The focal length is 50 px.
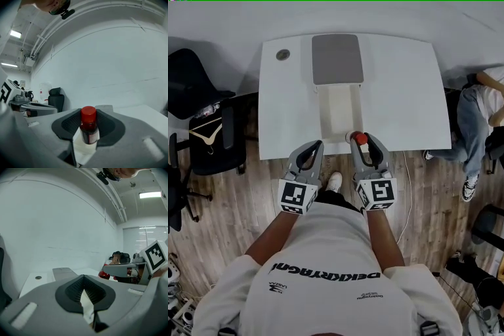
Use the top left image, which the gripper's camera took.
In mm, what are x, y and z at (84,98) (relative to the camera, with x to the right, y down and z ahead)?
(11, 232, 750)

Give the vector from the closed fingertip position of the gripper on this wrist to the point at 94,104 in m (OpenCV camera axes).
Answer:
(0.142, 0.243, 0.572)

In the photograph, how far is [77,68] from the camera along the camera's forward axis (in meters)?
0.828

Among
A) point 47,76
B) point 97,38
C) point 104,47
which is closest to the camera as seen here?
point 104,47

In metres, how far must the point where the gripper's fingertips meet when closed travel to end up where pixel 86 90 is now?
0.640

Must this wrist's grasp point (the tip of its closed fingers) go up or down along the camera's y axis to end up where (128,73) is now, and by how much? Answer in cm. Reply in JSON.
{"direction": "up", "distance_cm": 18.1}

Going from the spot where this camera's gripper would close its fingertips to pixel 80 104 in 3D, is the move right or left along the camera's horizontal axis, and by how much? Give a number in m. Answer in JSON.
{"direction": "left", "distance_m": 0.059}

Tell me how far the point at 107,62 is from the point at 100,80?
26.6cm

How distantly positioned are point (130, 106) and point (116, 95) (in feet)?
0.837

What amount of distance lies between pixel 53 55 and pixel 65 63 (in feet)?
2.363

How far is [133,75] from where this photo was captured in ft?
1.452

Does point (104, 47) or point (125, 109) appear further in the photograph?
point (104, 47)

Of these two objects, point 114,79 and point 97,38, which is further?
point 97,38

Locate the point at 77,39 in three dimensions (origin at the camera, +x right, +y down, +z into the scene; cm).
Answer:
(-17.7, -100.9, 89.5)

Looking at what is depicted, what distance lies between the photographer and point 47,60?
4.785 feet

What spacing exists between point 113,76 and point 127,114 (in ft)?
1.800

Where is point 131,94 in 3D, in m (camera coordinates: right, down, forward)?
(0.594, 0.133, 0.452)

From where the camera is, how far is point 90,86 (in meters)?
0.712

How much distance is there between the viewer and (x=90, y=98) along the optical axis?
707mm

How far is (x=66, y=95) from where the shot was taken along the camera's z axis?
0.928 m

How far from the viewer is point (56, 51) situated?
1213mm

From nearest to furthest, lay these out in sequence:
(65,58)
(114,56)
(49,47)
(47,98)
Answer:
(114,56), (65,58), (47,98), (49,47)

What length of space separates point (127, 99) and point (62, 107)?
101.5 cm

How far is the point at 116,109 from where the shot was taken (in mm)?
527

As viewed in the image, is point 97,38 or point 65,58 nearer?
point 97,38

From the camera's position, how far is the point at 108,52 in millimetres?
603

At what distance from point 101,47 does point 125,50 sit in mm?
376
